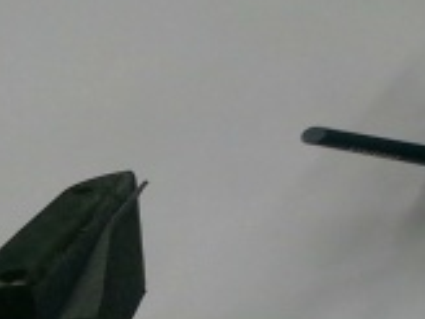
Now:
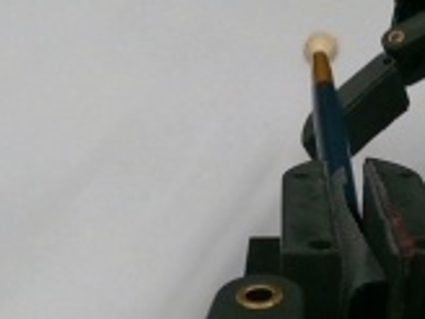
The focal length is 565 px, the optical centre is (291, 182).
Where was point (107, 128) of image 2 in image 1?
[204, 92]
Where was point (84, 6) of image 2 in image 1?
out of view
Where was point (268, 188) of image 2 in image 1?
hidden
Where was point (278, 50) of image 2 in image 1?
[359, 42]
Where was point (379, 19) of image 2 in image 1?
out of view
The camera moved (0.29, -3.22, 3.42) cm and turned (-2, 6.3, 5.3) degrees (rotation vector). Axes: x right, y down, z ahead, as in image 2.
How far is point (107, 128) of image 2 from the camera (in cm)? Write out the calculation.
In image 1: (204, 92)
Lens distortion: small
Corrected for the turn = (204, 92) rotated by (2, -6.3, -5.3) degrees = (129, 81)
Parallax in y = 81 − 128 = -47 px
Pixels from centre = 81 − 182 = -101 px
Depth = (focal length × move down − pixels from centre × move ahead) ÷ parallax = (565 × (-3.22) − (-101) × 3.42) ÷ (-47) = (-1819.3 − (-345.42)) ÷ (-47) = -1473.88 ÷ (-47) = 31.4 cm
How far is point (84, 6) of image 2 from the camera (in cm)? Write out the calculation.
In image 1: out of view, so can't triangulate
Estimated depth ≈ 42.1 cm
